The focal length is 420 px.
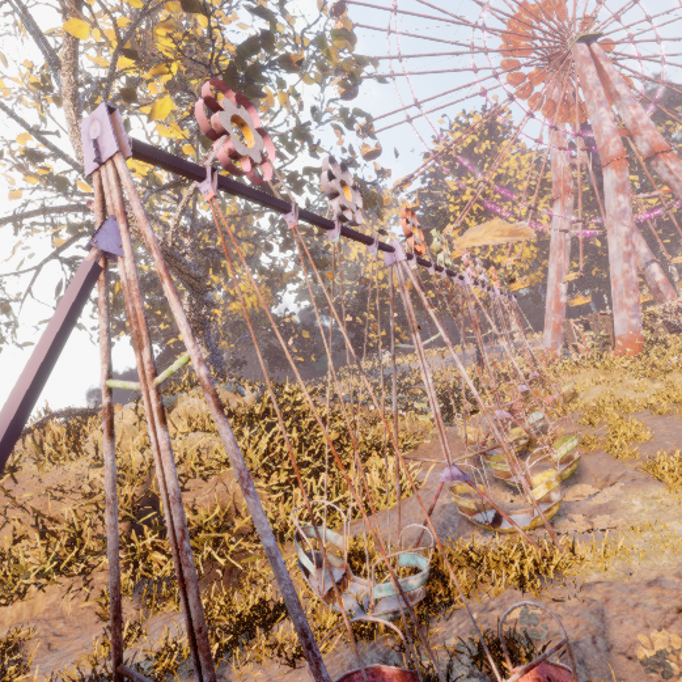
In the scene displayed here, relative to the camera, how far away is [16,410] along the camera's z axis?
2.16 m

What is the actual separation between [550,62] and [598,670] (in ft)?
159

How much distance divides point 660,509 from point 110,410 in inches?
406

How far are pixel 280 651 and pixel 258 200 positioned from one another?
21.9 feet

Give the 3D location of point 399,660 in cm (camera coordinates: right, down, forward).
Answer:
(82, 456, 609)

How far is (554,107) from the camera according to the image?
38.8 m

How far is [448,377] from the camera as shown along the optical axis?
48.1 metres

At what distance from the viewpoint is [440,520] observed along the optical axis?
35.0 ft

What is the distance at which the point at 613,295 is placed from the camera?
32.2 m

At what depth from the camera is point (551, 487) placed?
8517mm

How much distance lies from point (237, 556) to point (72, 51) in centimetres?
1850

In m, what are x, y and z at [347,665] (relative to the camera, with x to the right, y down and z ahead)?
(0.07, 4.70, 6.16)

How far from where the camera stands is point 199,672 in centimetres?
277

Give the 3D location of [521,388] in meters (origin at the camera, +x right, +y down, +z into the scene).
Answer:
(7.75, 2.02, 18.52)

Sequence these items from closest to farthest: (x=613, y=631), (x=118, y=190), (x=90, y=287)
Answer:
(x=90, y=287), (x=118, y=190), (x=613, y=631)

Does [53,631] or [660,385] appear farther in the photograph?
[660,385]

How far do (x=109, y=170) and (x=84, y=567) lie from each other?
11057mm

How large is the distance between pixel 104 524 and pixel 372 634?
750 centimetres

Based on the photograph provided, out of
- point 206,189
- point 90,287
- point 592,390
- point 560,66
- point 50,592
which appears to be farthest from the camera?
point 560,66

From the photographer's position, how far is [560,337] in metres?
38.6

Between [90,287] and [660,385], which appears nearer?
[90,287]

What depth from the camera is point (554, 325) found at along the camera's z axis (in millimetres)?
38642

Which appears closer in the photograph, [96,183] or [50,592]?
[96,183]
